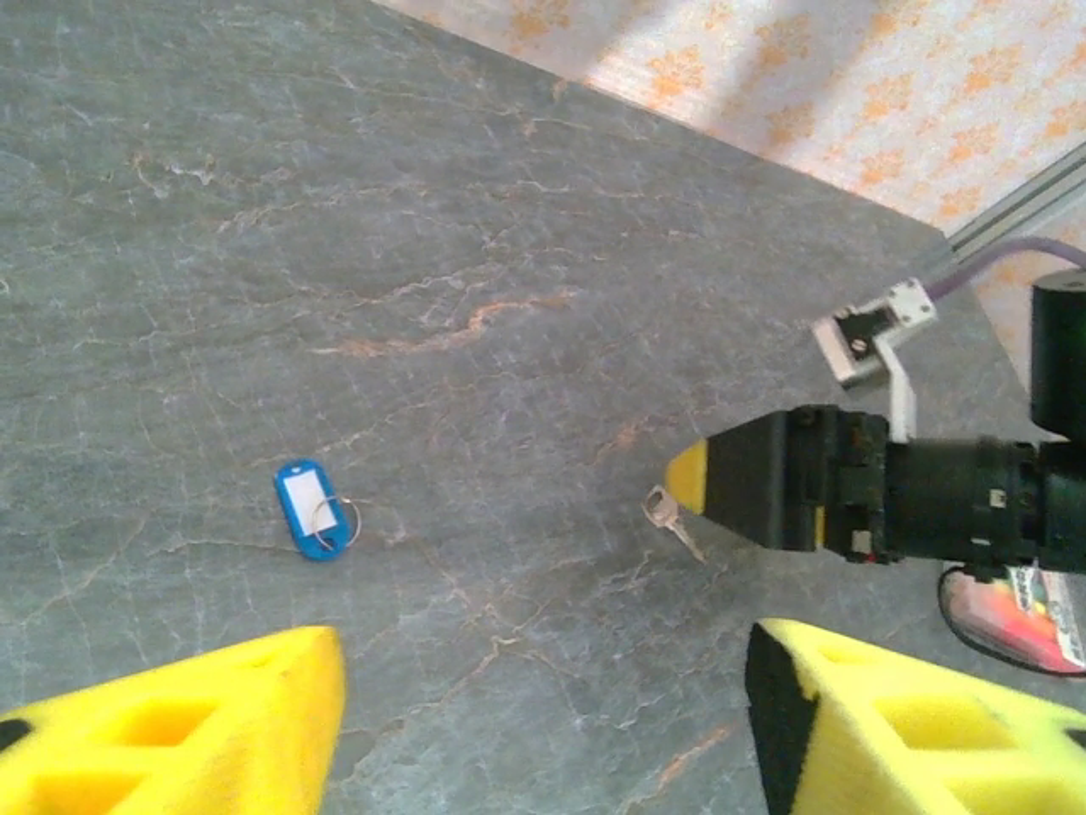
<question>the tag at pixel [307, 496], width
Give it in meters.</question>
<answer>0.023 meters</answer>
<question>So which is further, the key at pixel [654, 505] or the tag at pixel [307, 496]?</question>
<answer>the key</answer>
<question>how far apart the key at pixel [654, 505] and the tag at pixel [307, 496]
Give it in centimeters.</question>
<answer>19.7 centimeters</answer>
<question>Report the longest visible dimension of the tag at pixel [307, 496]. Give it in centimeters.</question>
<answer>4.7 centimeters</answer>
